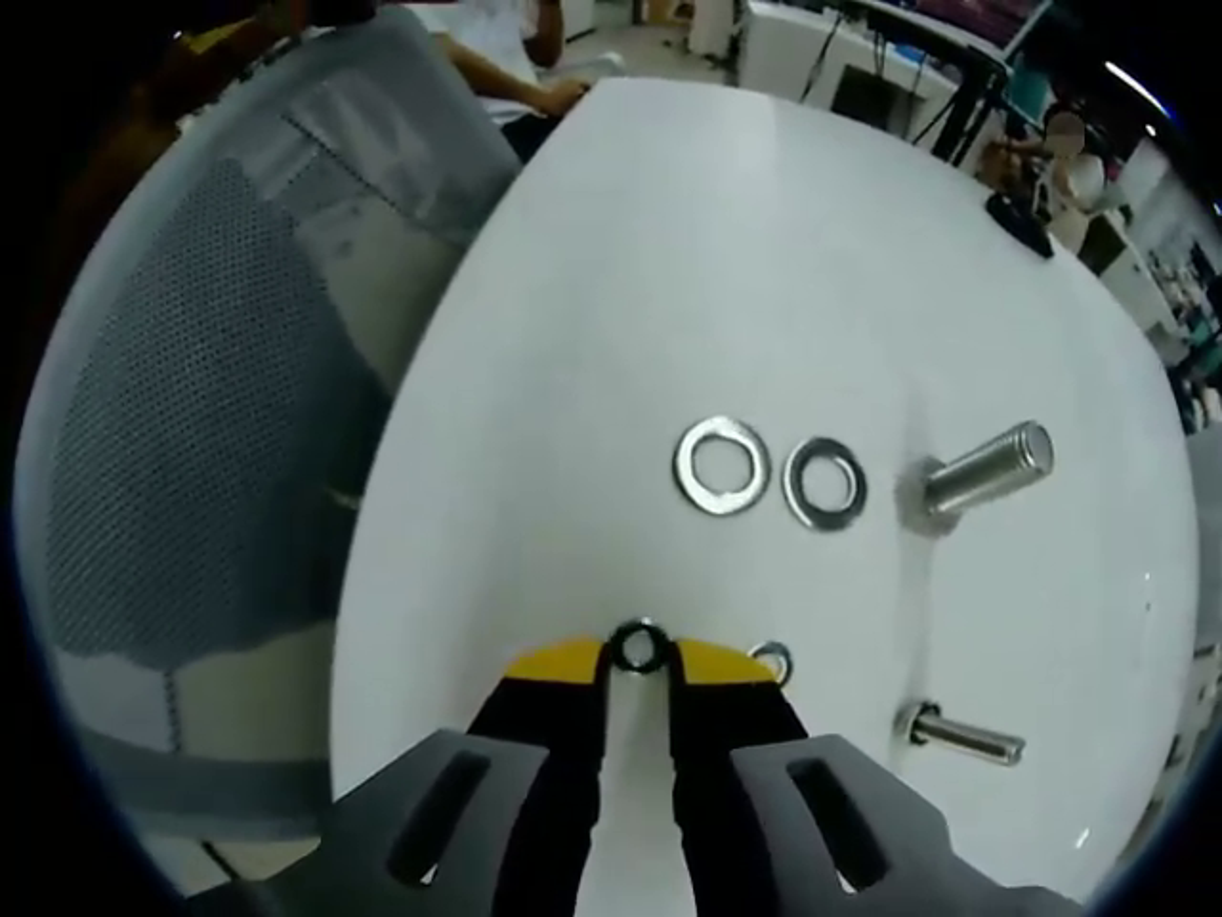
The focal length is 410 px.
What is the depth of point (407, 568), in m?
0.129
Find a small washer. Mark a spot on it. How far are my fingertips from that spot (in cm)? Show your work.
Where the fingertips would meet: pixel (637, 653), depth ~ 12.5 cm
Small washer: pixel (718, 428), depth ~ 14.4 cm
Ahead = object depth - fingertip depth = 14.4 - 12.5 = 1.9 cm
Right of the fingertips ~ 3.0 cm
Down from the fingertips ~ -7.6 cm
Straight-line distance = sqrt(ahead**2 + right**2 + down**2) = sqrt(1.9**2 + 3.0**2 + (-7.6)**2) = 8.4 cm
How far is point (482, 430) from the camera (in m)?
0.146
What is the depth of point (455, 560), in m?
0.130
